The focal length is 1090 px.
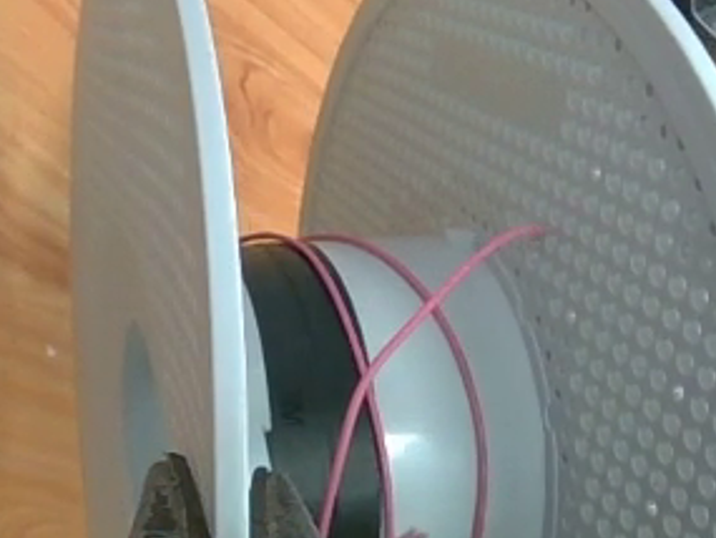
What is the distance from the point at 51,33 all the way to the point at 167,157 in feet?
0.786

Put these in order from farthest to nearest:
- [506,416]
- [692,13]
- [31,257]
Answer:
[692,13] → [31,257] → [506,416]

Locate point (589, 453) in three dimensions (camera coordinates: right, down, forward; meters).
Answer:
(0.037, 0.030, 0.177)

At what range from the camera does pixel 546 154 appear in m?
0.191

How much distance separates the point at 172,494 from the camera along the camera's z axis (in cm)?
12.2

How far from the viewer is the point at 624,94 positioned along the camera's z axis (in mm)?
175

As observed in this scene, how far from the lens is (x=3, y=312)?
1.050 feet

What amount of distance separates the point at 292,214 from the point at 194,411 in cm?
31.5

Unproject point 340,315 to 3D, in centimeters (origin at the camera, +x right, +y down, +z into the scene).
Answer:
(-0.3, 0.8, 18.1)

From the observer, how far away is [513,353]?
18.9cm

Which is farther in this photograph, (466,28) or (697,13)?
(697,13)

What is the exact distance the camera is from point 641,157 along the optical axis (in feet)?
0.565

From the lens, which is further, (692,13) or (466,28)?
(692,13)

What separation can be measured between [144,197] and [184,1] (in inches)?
1.05

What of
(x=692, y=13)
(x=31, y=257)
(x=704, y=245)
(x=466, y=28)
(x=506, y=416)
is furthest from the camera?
(x=692, y=13)

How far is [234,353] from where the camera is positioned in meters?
0.113

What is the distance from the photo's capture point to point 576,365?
181 millimetres

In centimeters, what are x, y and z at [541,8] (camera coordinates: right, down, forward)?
(3.0, -4.4, 19.3)

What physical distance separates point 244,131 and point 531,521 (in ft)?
0.864

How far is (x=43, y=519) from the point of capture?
31.8 cm

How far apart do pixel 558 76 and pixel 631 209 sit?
0.029 meters

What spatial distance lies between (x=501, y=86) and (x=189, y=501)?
11.0 cm

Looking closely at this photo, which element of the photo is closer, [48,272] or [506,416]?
[506,416]
